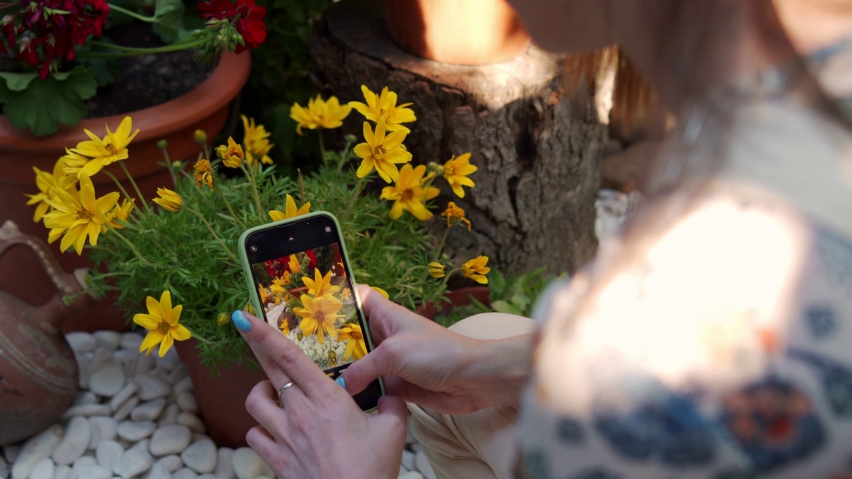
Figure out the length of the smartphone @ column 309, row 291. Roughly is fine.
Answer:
Measured end to end, the smartphone @ column 309, row 291 is approximately 14 centimetres.
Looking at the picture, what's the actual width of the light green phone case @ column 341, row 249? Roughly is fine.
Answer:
A gripper closing on the light green phone case @ column 341, row 249 needs an opening of about 8 centimetres.
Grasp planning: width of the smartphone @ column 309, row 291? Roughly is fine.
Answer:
The width across the smartphone @ column 309, row 291 works out to 7 centimetres.
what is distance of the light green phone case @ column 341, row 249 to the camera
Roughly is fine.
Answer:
The distance between the lens and the light green phone case @ column 341, row 249 is 75 centimetres.
